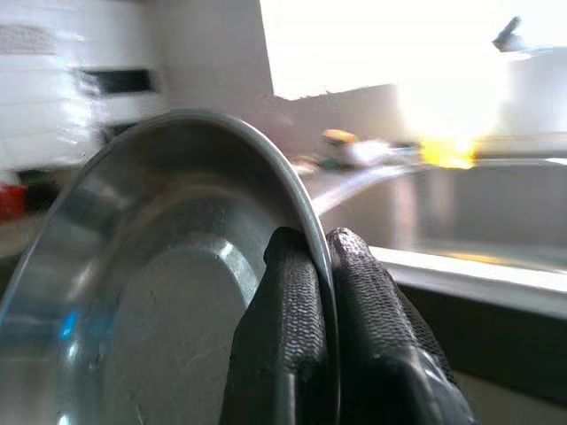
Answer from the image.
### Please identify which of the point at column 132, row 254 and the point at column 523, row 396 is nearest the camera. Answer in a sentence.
The nearer one is the point at column 132, row 254.

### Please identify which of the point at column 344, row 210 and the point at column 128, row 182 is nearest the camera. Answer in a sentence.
The nearer one is the point at column 128, row 182.

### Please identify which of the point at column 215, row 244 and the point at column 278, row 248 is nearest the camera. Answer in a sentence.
The nearer one is the point at column 278, row 248.

